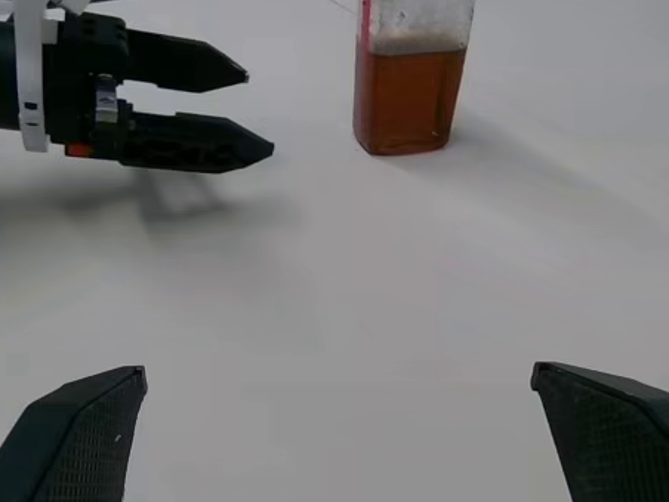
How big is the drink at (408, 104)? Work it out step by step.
Actual span ≈ 5.4 cm
Edges: (406, 153), (411, 54)
Apparent span = sqrt((411 - 406)^2 + (153 - 54)^2) = 99 px
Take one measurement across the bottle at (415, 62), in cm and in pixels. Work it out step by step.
Actual span ≈ 5.9 cm
Edges: (357, 59), (462, 66)
Apparent span = sqrt((462 - 357)^2 + (66 - 59)^2) = 105 px
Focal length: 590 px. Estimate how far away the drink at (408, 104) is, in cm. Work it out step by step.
Distance = focal length * actual span / apparent span = 590 * 5.4 / 99 = 32.2 cm
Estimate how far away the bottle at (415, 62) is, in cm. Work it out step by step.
Distance = focal length * actual span / apparent span = 590 * 5.9 / 105 = 33.2 cm
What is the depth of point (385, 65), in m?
0.316
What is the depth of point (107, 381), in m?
0.090
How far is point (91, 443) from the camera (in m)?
0.077
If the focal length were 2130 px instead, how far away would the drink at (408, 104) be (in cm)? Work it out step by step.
Distance = focal length * actual span / apparent span = 2130 * 5.4 / 99 = 116.2 cm
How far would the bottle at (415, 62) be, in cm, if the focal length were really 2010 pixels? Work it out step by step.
Distance = focal length * actual span / apparent span = 2010 * 5.9 / 105 = 112.9 cm
